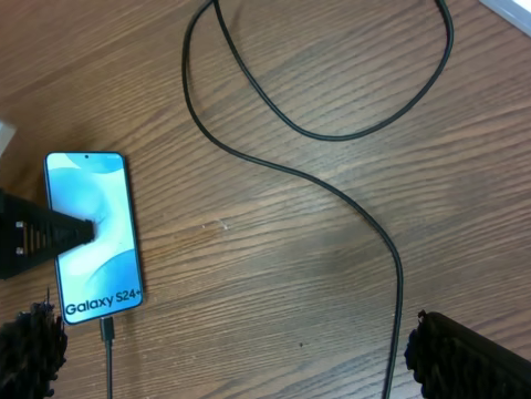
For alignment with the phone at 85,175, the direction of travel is left.
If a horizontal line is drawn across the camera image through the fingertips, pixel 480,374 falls below it.
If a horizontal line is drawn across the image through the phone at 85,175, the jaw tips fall below it.
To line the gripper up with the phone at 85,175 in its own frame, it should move 16.2 cm to the left and 5.7 cm down.
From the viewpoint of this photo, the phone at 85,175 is 35.9 cm away.
